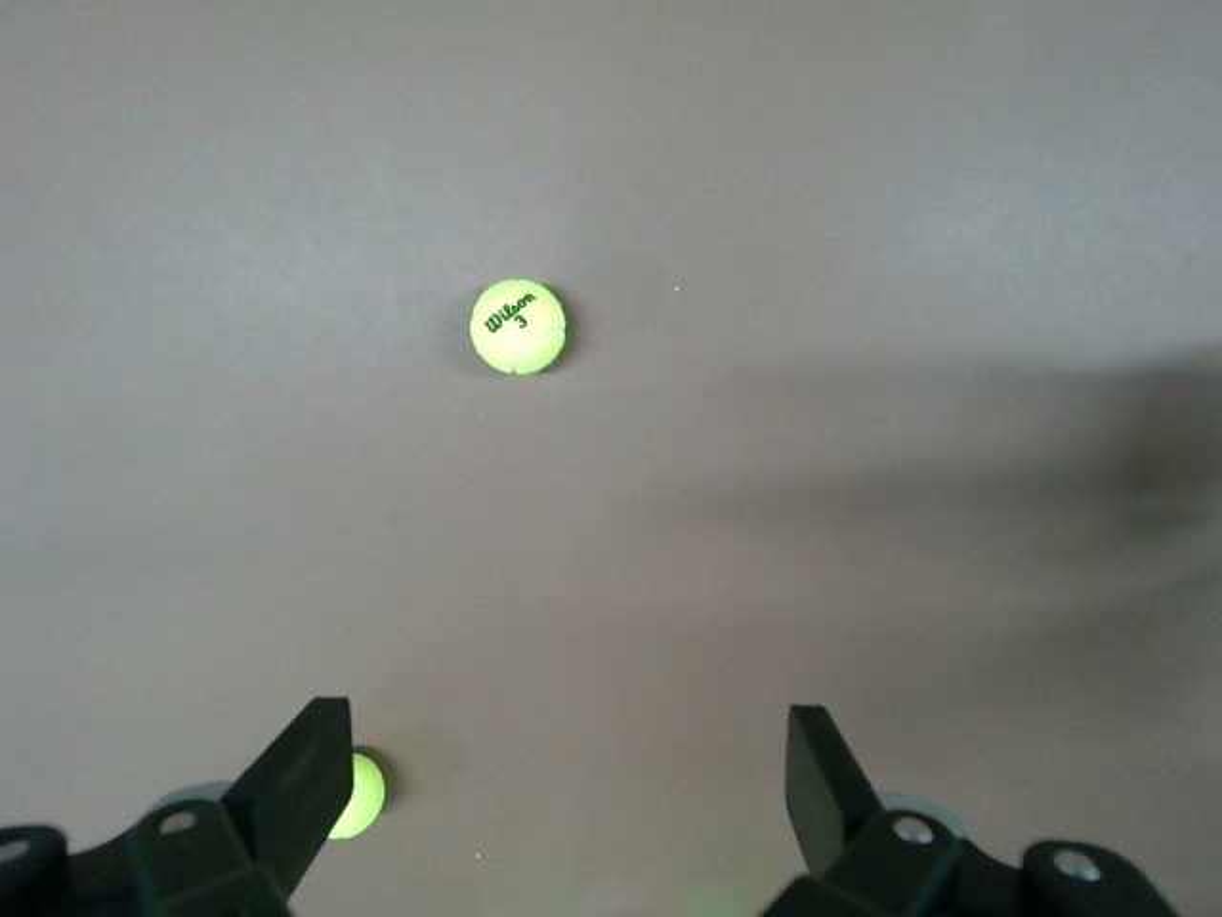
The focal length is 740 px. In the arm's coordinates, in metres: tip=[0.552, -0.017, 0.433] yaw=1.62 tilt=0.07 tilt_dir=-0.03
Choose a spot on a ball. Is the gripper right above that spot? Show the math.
Ball: pixel (520, 314)
Going straight down, the gripper lands at: (607, 456)
Offset right in the image ~ -0.059 m
Offset up in the image ~ 0.111 m
Image right, in the arm's axes = (cos(yaw), sin(yaw)) = (cos(1.62), sin(1.62)) = (-0.049, 0.999)
Image up, in the arm's axes = (-sin(yaw), cos(yaw)) = (-0.999, -0.049)
Move = offset right * image right + offset up * image up = -0.059 * (-0.049, 0.999) + 0.111 * (-0.999, -0.049) = (-0.108, -0.064) m
Goal = tip + move = (0.552, -0.017) + (-0.108, -0.064) = (0.444, -0.081) m
Distance to move = sqrt((-0.108)**2 + (-0.064)**2) = 0.126 m
Lined up (within 0.02 m)? 0.126 >= 0.02, so no
